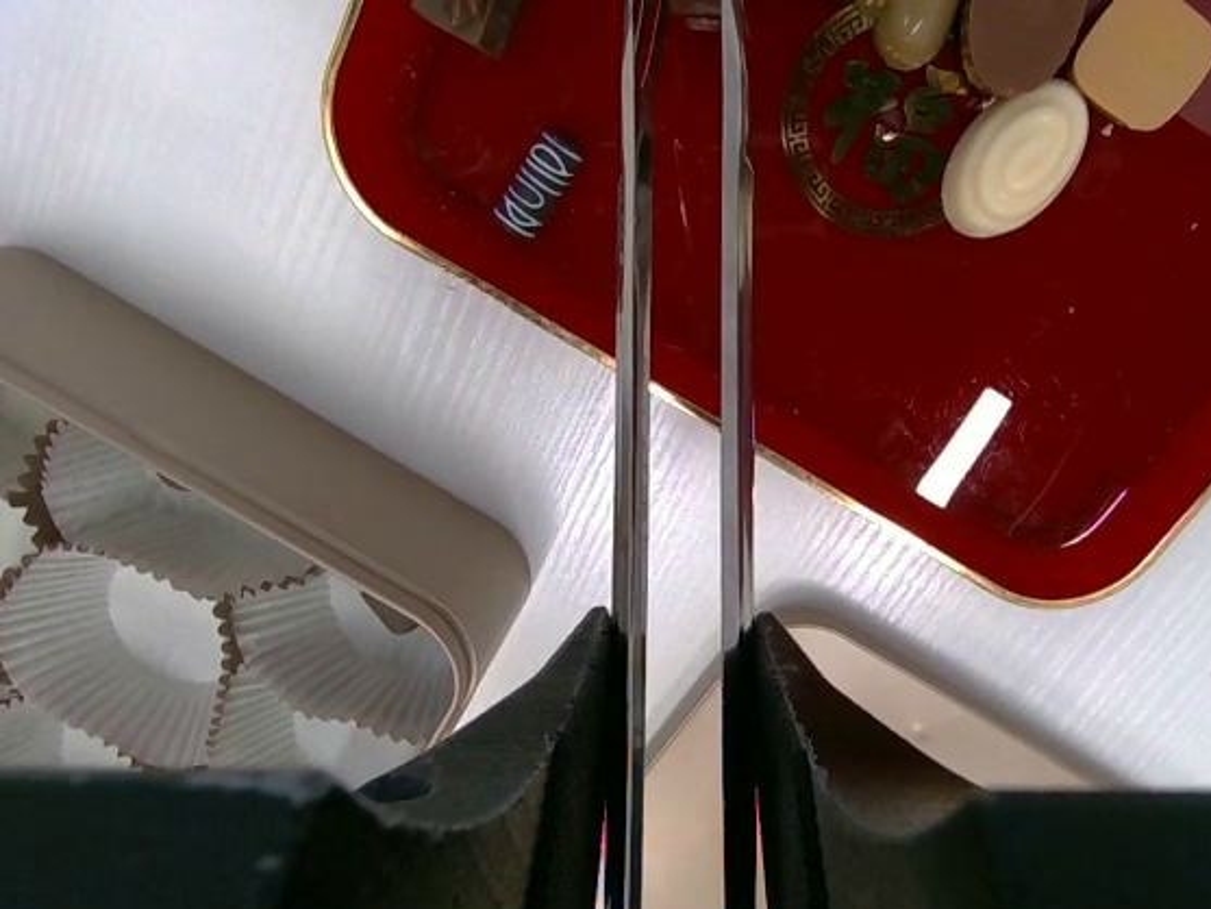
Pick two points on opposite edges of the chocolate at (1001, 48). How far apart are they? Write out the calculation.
True size ~ 2.4 cm
Edge pixels: (964, 48), (1070, 48)
Size in pixels = 1070 - 964 = 106 px
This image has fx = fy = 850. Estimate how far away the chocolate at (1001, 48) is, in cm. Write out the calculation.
Depth = focal length * true size / size in pixels = 850 * 2.4 / 106 = 19.2 cm
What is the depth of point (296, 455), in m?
0.226
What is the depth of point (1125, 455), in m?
0.234
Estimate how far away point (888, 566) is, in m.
0.253
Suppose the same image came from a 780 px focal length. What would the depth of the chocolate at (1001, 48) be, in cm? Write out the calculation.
Depth = focal length * true size / size in pixels = 780 * 2.4 / 106 = 17.7 cm
